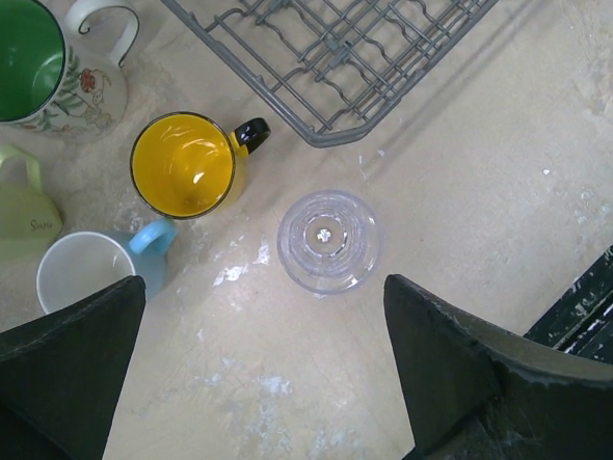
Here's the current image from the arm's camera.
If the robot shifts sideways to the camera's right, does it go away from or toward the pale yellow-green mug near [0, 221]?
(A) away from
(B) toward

(A) away from

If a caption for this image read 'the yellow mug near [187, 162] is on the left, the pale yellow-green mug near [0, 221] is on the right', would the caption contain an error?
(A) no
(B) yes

(B) yes

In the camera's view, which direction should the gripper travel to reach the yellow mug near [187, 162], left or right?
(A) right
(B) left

(B) left

